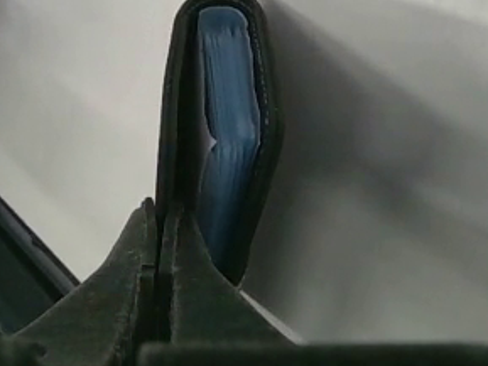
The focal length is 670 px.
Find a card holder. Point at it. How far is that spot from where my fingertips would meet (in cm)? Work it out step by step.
Where the fingertips would meet: pixel (166, 223), depth ≈ 14.9 cm
Card holder: pixel (220, 127), depth ≈ 14.5 cm
Ahead = object depth − fingertip depth = 14.5 − 14.9 = -0.4 cm
Right of the fingertips ≈ 1.2 cm
Down from the fingertips ≈ -2.1 cm
Distance = √(ahead² + right² + down²) = √((-0.4)² + 1.2² + (-2.1)²) = 2.5 cm
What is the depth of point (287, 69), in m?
0.190
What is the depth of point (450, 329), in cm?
16.6
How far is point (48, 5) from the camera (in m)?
0.295
